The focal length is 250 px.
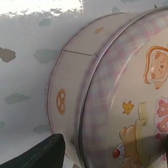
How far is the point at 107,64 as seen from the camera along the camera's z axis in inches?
4.79

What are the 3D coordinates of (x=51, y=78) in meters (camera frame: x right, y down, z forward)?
(-0.022, -0.004, 0.178)

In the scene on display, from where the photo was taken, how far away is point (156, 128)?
0.443ft

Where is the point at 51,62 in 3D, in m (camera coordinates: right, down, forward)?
(-0.021, -0.015, 0.179)

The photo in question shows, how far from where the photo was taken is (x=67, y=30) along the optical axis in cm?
18.0

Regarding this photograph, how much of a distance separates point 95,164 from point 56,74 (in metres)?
0.069

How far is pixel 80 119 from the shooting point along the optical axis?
126mm

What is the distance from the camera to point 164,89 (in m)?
0.133

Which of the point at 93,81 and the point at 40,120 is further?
the point at 40,120

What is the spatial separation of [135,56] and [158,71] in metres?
0.018

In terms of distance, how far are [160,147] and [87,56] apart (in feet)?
0.218

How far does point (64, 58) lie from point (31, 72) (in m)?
0.025

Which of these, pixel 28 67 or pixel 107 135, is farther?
pixel 28 67

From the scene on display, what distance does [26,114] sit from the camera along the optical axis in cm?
17.9

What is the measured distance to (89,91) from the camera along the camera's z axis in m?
0.124

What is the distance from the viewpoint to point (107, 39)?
5.27 inches

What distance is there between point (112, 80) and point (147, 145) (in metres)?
0.045

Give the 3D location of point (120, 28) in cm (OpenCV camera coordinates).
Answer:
(1.9, -2.9, 13.4)

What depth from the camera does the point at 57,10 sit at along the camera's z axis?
0.175 meters

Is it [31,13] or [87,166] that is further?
[31,13]
